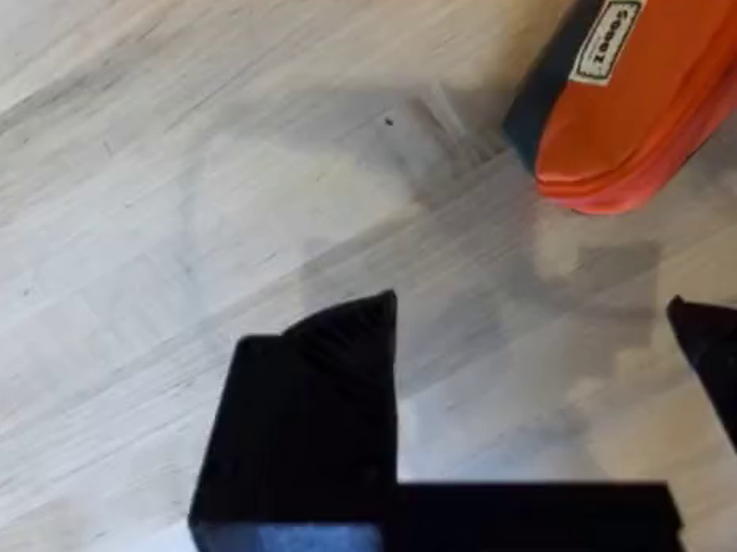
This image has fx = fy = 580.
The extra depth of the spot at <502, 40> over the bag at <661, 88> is 79 mm.
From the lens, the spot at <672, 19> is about 213 mm away.
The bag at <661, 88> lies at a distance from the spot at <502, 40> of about 102 mm.
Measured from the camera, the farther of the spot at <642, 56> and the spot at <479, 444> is the spot at <479, 444>.
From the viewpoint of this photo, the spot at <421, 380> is 323 mm away.
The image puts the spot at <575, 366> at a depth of 317 mm.
